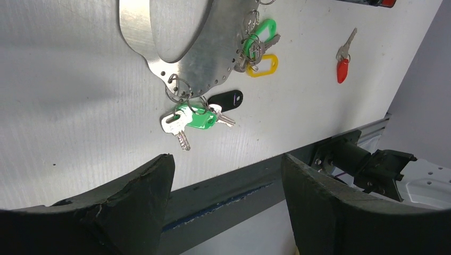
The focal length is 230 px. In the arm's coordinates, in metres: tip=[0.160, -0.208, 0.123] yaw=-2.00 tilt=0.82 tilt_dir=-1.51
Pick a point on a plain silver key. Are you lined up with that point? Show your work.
Plain silver key: pixel (224, 119)
Where the gripper would land, going straight down: (157, 113)
Offset right in the picture ≈ 0.075 m
Offset up in the picture ≈ -0.031 m
Picture right, in the arm's axes = (cos(yaw), sin(yaw)) = (cos(-2.00), sin(-2.00)) = (-0.416, -0.909)
Picture up, in the arm's axes = (-sin(yaw), cos(yaw)) = (0.909, -0.416)
Move = offset right · picture right + offset up · picture up = 0.075 · (-0.416, -0.909) + (-0.031) · (0.909, -0.416) = (-0.059, -0.055) m
Goal = tip + move = (0.160, -0.208) + (-0.059, -0.055) = (0.101, -0.263) m
Distance to move = √((-0.059)² + (-0.055)²) = 0.081 m
Lined up (within 0.02 m)? 0.081 ≥ 0.02, so no
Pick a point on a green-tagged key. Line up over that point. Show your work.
Green-tagged key: pixel (204, 120)
Where the gripper would land, going straight down: (157, 113)
Offset right in the picture ≈ 0.045 m
Offset up in the picture ≈ -0.020 m
Picture right, in the arm's axes = (cos(yaw), sin(yaw)) = (cos(-2.00), sin(-2.00)) = (-0.416, -0.909)
Picture up, in the arm's axes = (-sin(yaw), cos(yaw)) = (0.909, -0.416)
Move = offset right · picture right + offset up · picture up = 0.045 · (-0.416, -0.909) + (-0.020) · (0.909, -0.416) = (-0.037, -0.033) m
Goal = tip + move = (0.160, -0.208) + (-0.037, -0.033) = (0.123, -0.241) m
Distance to move = √((-0.037)² + (-0.033)²) = 0.050 m
Lined up already (within 0.02 m)? 0.050 ≥ 0.02, so no
